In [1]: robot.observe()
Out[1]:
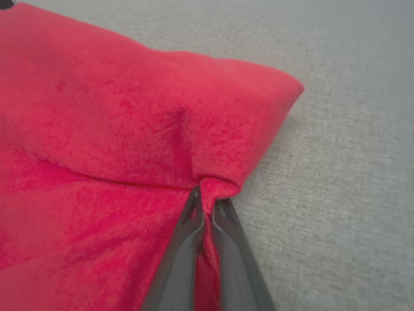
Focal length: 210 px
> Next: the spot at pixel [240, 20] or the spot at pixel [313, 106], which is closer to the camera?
the spot at pixel [313, 106]
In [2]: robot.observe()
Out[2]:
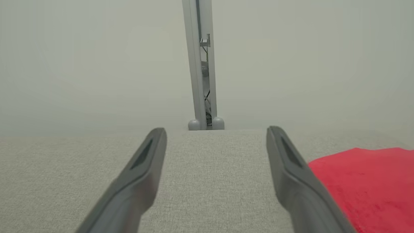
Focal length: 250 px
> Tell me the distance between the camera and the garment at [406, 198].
236 millimetres
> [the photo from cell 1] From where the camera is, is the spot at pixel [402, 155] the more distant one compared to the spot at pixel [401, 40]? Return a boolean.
false
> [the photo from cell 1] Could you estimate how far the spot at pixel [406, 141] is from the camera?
99 millimetres
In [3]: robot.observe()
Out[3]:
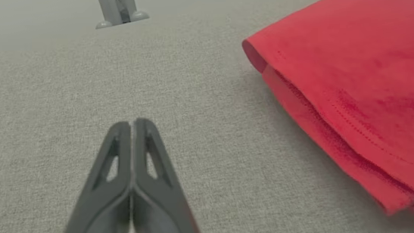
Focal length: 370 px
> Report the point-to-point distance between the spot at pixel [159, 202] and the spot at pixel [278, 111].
237 millimetres
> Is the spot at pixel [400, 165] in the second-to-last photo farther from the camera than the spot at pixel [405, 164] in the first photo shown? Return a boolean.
true
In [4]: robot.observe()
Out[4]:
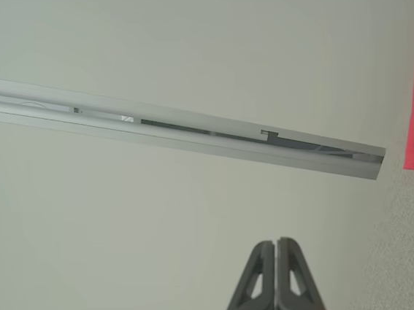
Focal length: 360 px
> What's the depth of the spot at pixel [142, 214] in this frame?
827 millimetres
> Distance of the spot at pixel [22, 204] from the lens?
866 millimetres
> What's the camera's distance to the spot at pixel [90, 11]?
729 millimetres
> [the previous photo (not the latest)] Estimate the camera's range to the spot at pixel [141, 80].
348 millimetres
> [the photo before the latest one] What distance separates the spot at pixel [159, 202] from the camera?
77 millimetres
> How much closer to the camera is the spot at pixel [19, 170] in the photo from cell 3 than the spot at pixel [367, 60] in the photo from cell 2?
424 millimetres
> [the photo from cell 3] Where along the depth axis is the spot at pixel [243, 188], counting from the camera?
254 millimetres
